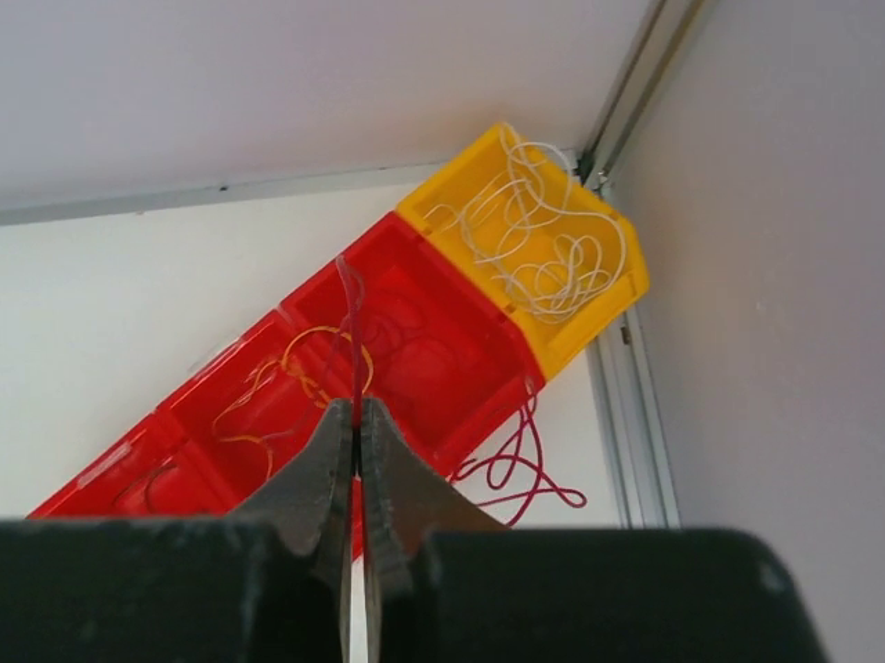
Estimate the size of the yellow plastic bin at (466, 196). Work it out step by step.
Physical size ≈ 18.2 cm
Edges: (458, 156), (608, 323)
Size in pixels = √((608 - 458)² + (323 - 156)²) = 224 px
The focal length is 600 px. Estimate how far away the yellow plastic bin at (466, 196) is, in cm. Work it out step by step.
Distance = focal length · physical size / size in pixels = 600 · 18.2 / 224 = 48.8 cm
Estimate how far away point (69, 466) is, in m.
0.52
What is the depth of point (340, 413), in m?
0.13
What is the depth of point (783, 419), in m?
0.36
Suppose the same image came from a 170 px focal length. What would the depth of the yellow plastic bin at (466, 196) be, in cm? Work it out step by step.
Distance = focal length · physical size / size in pixels = 170 · 18.2 / 224 = 13.8 cm
